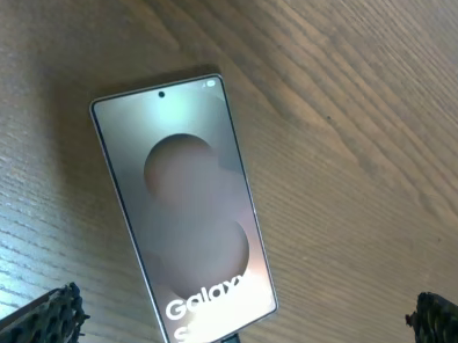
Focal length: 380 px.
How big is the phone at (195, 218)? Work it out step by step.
Real size: about 16.0 cm
Edges: (153, 87), (233, 333)
Size in pixels = sqrt((233 - 153)^2 + (333 - 87)^2) = 259 px
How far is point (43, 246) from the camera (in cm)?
19.6
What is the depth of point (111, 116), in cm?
19.9
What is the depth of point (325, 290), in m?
0.291
